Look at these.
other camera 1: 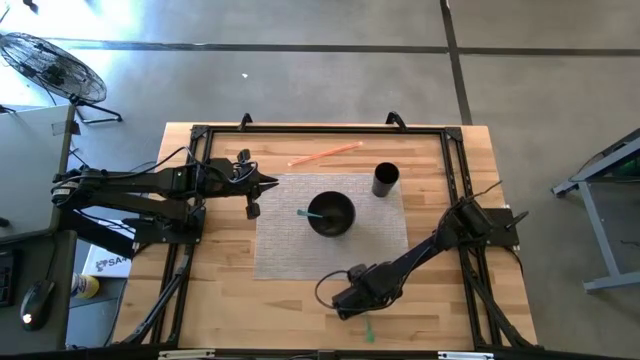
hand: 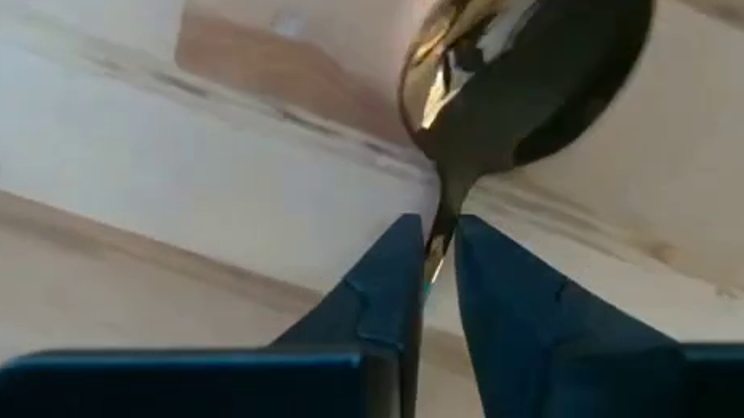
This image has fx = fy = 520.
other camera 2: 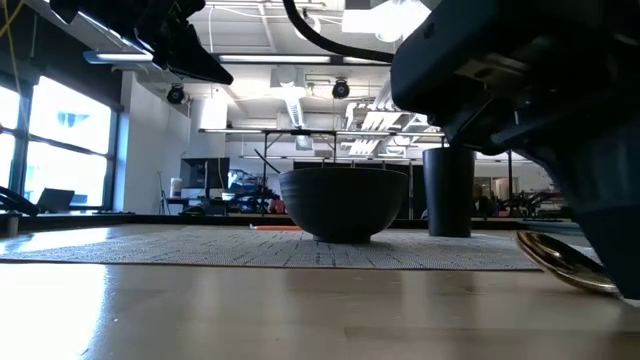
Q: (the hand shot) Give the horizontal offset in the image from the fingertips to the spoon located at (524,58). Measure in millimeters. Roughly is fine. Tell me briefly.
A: Should be 12 mm right.
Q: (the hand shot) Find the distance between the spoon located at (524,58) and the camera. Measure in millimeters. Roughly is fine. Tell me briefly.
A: Depth: 88 mm.
